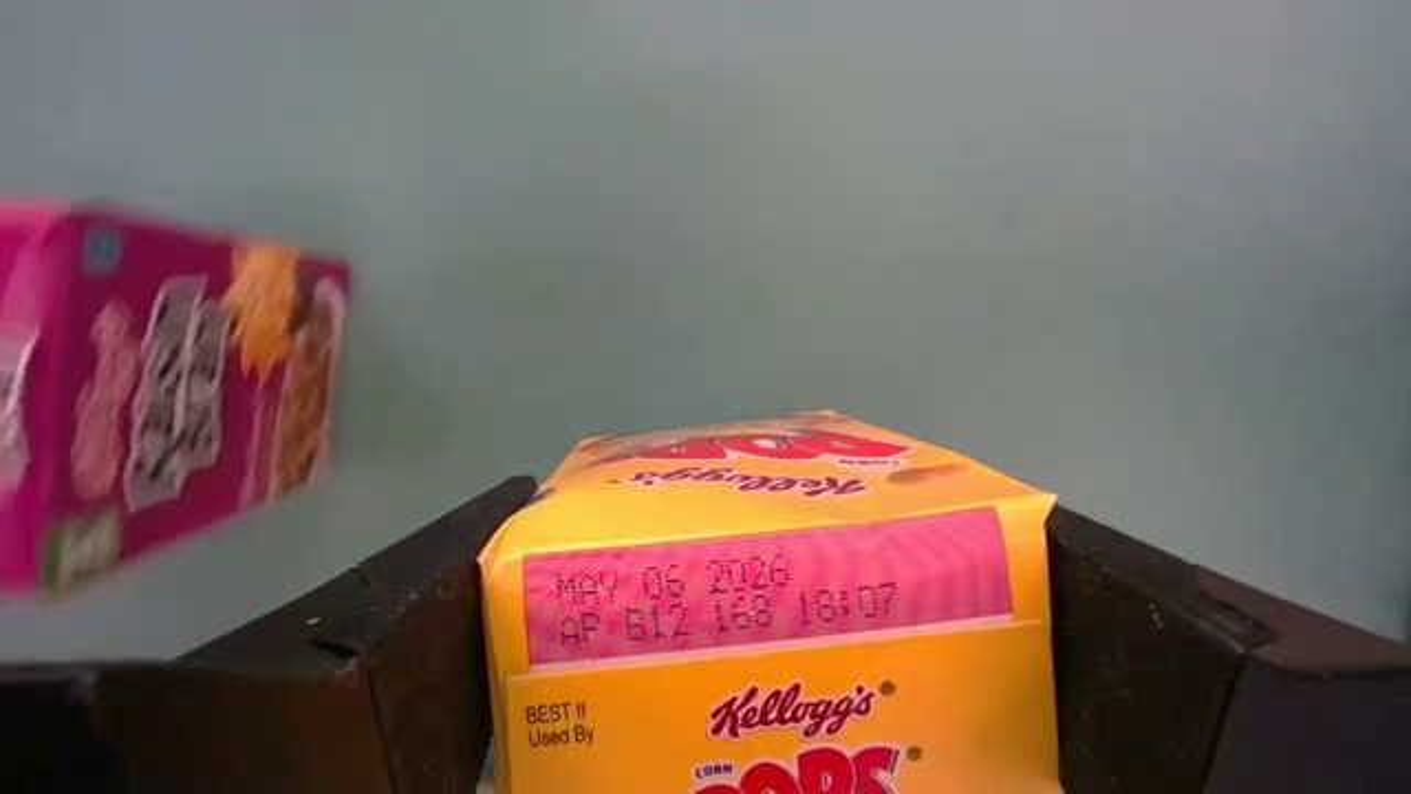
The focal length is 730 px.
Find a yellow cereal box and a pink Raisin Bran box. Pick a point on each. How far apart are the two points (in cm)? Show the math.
Yellow cereal box: pixel (766, 581), depth: about 8.1 cm
Pink Raisin Bran box: pixel (173, 323), depth: about 16.0 cm
Difference across the image: about 13.1 cm
Depth difference = 16.0 - 8.1 = 7.9 cm
Distance = sqrt(difference across the image^2 + depth difference^2) = sqrt(13.1^2 + 7.9^2) = 15.3 cm
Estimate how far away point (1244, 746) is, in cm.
6.7
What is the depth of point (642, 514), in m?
0.088
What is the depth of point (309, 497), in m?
0.262
